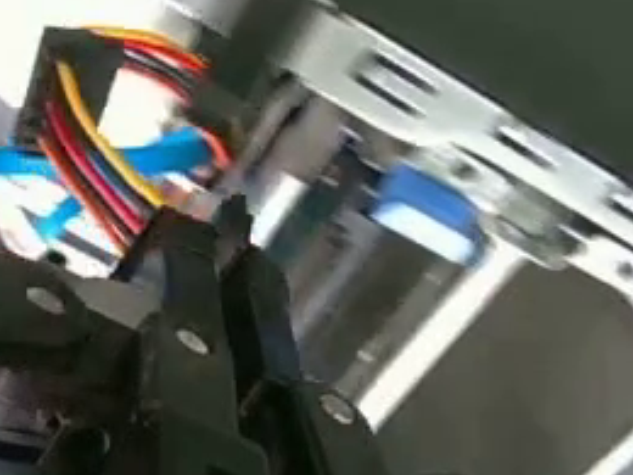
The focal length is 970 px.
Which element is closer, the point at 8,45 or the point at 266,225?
the point at 266,225

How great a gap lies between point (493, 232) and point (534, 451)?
6.6 cm

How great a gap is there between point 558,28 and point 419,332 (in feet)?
0.214

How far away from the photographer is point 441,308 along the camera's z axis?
0.612 feet

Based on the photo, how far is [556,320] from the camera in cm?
25.8

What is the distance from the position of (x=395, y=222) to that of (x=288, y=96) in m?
0.060

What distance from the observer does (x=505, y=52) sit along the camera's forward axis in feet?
0.476

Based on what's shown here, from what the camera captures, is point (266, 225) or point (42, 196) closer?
point (266, 225)

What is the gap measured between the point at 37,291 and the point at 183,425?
0.094 feet

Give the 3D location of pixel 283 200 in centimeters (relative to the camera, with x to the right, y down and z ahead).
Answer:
(-0.6, -0.7, 18.0)

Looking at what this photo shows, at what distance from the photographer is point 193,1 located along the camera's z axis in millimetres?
143

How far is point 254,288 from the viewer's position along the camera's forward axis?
0.151m

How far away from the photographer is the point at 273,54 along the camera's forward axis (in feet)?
0.481

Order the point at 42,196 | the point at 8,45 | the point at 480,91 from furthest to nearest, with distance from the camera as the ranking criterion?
the point at 8,45
the point at 42,196
the point at 480,91

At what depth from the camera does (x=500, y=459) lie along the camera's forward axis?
23.5cm

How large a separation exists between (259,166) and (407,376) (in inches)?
2.00

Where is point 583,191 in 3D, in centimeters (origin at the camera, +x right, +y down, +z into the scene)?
(4.1, -0.7, 16.1)

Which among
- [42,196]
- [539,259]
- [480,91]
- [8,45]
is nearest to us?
[480,91]

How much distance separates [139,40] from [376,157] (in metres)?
0.061

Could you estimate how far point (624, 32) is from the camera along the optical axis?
146 millimetres

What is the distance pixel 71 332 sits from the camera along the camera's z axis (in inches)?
4.34

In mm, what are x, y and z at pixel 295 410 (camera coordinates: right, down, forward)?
(-3, 23, 128)

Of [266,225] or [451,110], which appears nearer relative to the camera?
[451,110]
